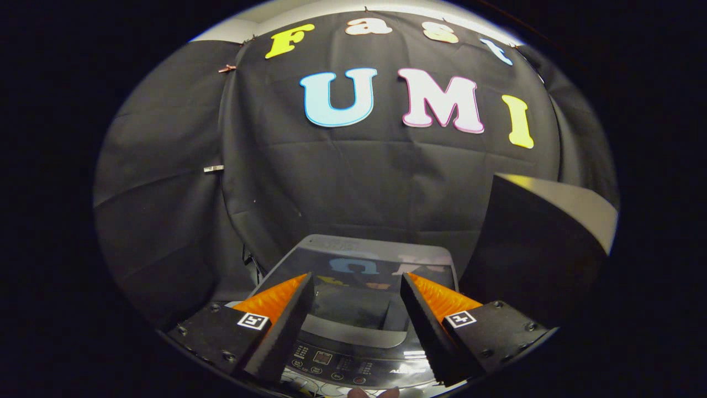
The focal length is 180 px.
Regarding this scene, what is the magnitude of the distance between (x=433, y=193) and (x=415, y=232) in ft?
0.677

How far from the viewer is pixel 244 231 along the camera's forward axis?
34.62 inches

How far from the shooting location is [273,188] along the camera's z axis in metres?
0.783

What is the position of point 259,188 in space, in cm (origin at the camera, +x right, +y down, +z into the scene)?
(-48.3, -10.1, 79.6)

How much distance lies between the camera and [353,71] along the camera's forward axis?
54.7 centimetres

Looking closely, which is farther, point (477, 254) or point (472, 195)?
point (472, 195)

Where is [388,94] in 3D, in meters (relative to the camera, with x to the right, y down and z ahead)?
(0.116, -0.501, 0.569)

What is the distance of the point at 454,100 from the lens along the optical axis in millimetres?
529

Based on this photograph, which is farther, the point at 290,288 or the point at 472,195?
the point at 472,195

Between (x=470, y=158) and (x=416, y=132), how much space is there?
0.830 ft

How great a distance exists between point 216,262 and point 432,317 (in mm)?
1175

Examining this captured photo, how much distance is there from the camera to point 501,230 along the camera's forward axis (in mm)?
218

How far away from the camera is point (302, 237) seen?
848mm

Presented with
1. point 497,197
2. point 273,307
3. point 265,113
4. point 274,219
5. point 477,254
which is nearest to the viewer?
point 273,307

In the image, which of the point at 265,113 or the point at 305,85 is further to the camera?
the point at 265,113

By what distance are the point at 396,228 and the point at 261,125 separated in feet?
2.670

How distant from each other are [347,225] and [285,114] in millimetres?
632

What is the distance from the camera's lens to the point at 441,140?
0.602 meters

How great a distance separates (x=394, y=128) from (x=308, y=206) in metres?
0.515

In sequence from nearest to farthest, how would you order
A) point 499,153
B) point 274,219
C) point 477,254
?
point 477,254
point 499,153
point 274,219

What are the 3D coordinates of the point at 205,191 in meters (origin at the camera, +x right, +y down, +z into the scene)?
(-0.775, -0.088, 0.671)

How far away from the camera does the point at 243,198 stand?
82.5cm

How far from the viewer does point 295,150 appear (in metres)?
0.694
